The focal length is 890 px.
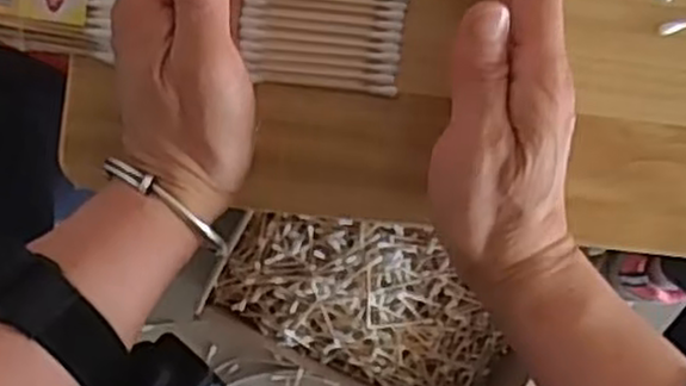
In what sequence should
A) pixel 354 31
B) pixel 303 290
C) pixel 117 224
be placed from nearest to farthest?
pixel 117 224 → pixel 354 31 → pixel 303 290

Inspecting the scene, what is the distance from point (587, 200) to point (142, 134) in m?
0.206

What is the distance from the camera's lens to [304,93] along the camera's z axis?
15.61 inches

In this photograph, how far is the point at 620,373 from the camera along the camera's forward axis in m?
0.316

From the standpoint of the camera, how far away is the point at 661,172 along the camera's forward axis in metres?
0.412

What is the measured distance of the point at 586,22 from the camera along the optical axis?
404 millimetres

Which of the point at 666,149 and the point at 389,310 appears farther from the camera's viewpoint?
the point at 389,310

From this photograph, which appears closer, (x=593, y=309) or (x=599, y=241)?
(x=593, y=309)

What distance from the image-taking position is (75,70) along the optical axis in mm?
396

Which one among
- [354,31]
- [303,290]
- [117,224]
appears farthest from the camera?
[303,290]

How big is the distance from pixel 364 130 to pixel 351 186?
0.026 meters

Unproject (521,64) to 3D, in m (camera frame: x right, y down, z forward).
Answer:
(0.067, -0.048, 0.332)

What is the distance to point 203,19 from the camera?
12.51 inches

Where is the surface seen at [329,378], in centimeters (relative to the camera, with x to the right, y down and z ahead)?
(-1.3, 18.3, 87.6)

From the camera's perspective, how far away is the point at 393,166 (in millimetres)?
399

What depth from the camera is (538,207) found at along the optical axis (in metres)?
0.332

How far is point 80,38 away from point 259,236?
1.604 feet

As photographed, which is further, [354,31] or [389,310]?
[389,310]

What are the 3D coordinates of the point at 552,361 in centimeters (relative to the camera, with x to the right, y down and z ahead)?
(7.7, 6.2, 32.6)

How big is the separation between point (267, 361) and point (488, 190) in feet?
2.017

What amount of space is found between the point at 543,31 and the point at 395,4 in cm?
9.0

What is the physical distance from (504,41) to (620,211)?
0.414 ft

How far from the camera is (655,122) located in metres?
0.409
